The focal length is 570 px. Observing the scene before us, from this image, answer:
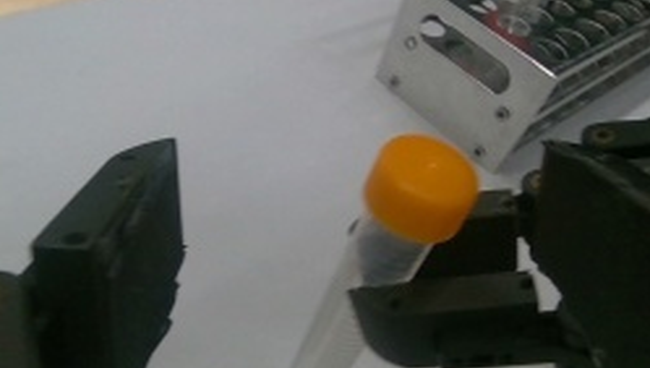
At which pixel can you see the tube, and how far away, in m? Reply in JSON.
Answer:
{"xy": [338, 324], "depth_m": 0.141}

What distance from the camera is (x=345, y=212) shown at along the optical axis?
0.292 metres

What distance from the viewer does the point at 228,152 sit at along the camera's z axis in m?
0.301

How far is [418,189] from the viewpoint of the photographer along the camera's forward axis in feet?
0.354

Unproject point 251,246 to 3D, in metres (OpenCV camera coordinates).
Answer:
(-0.034, 0.029, 0.265)

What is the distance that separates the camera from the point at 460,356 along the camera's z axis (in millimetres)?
126

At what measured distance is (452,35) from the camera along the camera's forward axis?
326 millimetres

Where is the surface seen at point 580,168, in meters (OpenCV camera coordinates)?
(0.041, -0.003, 0.092)

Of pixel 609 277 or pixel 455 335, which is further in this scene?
pixel 455 335

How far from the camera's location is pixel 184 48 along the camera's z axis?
13.86 inches

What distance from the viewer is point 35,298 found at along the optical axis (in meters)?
0.068

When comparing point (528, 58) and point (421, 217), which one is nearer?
point (421, 217)

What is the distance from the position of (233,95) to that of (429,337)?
0.237 m

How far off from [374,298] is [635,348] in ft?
0.179

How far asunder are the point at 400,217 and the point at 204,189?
188mm

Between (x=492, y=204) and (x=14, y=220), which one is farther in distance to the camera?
(x=14, y=220)

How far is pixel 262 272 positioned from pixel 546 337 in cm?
15.7

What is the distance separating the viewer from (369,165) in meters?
0.318
